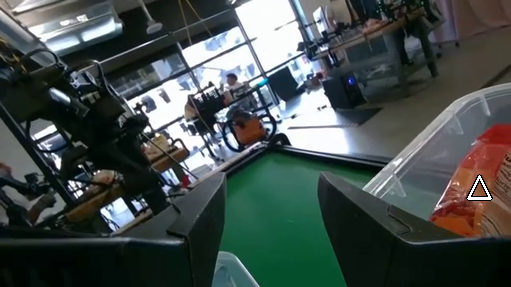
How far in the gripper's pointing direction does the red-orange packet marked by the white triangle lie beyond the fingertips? 5.0 cm
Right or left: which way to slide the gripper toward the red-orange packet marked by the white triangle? Right
